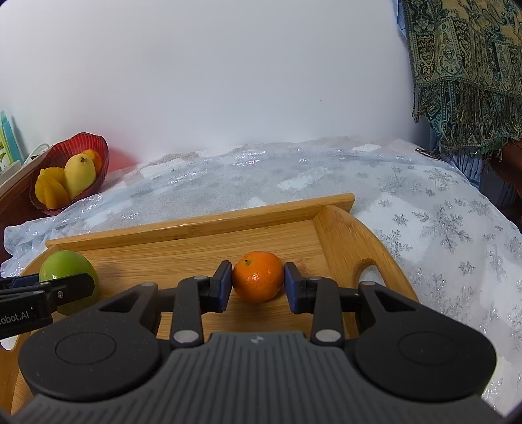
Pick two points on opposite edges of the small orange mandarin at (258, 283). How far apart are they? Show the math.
Physical size ≈ 3.1 cm
Edges: (258, 250), (258, 303)
Apparent size = 303 - 250 = 53 px
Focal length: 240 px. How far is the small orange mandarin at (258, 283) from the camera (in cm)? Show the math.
Distance from the camera = focal length · physical size / apparent size = 240 · 3.1 / 53 = 14.0 cm
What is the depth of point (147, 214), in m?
0.305
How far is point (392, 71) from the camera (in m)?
0.431
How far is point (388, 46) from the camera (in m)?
0.397
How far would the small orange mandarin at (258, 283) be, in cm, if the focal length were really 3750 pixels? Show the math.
Distance from the camera = focal length · physical size / apparent size = 3750 · 3.1 / 53 = 219.3 cm
